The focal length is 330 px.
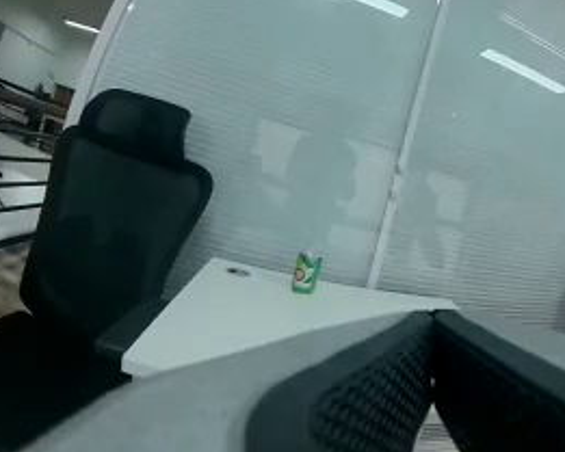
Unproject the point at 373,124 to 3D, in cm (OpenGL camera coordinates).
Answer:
(29.5, 34.9, -107.0)

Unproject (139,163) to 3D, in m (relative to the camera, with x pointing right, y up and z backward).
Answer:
(-0.422, 0.166, -1.007)

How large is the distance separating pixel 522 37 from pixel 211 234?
4.822 ft

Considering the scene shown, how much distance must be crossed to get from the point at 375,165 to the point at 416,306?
0.492 metres

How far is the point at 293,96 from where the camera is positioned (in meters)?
1.072

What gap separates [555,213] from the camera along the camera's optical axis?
1.079 m

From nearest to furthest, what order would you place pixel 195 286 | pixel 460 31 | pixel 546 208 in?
1. pixel 195 286
2. pixel 460 31
3. pixel 546 208

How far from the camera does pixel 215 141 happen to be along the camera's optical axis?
1108mm

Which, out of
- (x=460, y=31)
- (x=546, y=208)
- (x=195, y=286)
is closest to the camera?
(x=195, y=286)

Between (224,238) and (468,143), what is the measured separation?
3.067 feet

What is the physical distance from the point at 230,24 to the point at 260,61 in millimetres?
172

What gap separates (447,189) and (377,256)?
0.356m

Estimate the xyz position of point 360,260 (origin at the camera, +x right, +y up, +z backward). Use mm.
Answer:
(260, -125, -1142)

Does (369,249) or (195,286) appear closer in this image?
(195,286)

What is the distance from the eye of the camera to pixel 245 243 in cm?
115.0

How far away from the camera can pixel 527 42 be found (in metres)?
0.972

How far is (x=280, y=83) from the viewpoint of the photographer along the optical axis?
3.504 feet

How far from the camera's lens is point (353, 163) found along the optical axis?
109.3cm

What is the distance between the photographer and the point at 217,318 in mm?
687

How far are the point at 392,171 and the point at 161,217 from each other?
0.736 meters

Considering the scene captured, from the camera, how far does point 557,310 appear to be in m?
1.147

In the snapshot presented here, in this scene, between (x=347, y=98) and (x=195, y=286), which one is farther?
(x=347, y=98)

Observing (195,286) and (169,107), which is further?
(169,107)
